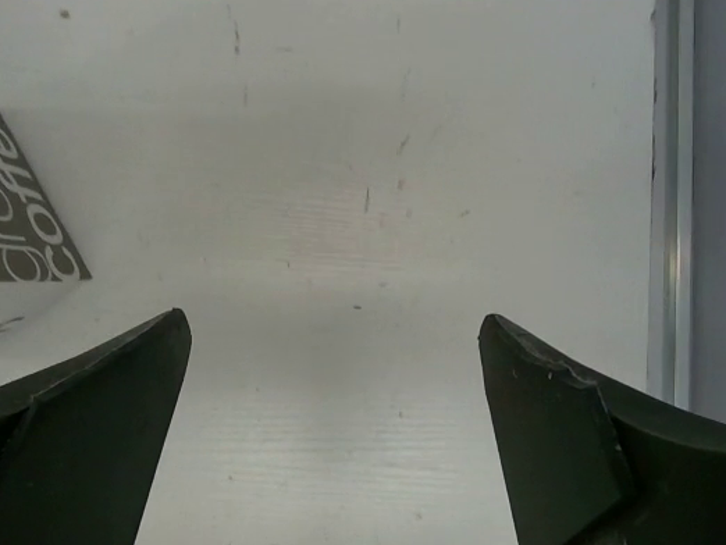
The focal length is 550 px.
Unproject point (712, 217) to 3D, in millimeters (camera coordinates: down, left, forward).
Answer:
(-38, -239, 372)

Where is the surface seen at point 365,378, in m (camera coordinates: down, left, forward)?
(0.068, -0.001, 0.350)

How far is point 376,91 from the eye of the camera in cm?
35.2

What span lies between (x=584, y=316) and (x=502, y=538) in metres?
0.154

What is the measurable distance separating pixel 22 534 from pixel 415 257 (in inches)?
11.50

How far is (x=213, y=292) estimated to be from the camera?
1.138 feet

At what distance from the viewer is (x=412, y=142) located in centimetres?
35.3

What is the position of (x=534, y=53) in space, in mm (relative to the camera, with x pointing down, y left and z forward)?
(-144, -113, 357)

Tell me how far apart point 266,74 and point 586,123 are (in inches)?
8.34

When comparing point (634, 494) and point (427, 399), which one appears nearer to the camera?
point (634, 494)

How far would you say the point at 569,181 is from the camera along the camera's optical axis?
1.170 ft

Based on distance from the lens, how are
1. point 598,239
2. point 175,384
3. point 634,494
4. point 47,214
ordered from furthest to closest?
point 598,239
point 47,214
point 175,384
point 634,494

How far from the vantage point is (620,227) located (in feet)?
1.174

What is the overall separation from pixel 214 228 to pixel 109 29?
0.481 feet

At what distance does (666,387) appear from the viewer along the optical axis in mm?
364

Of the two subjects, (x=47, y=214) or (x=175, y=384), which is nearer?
(x=175, y=384)

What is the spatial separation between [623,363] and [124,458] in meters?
0.332

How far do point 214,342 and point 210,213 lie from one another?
83 millimetres

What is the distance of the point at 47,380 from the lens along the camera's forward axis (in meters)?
0.094

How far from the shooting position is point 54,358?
0.343 metres

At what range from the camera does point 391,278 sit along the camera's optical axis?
1.153 ft

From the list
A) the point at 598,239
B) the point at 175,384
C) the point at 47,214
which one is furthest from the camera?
the point at 598,239

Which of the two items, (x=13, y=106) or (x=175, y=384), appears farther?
(x=13, y=106)
